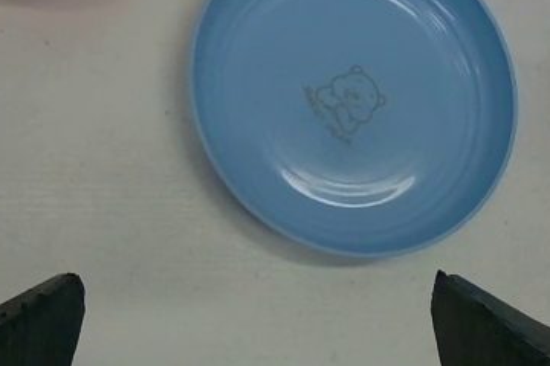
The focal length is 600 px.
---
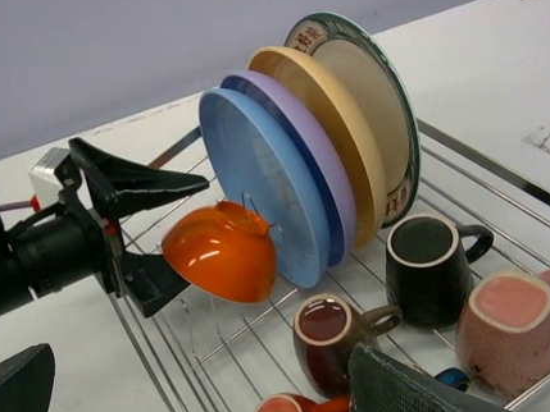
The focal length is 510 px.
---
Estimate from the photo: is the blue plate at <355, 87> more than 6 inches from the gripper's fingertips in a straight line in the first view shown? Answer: Yes.
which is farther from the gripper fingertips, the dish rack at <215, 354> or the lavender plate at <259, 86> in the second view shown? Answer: dish rack
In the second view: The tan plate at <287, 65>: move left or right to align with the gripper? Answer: left
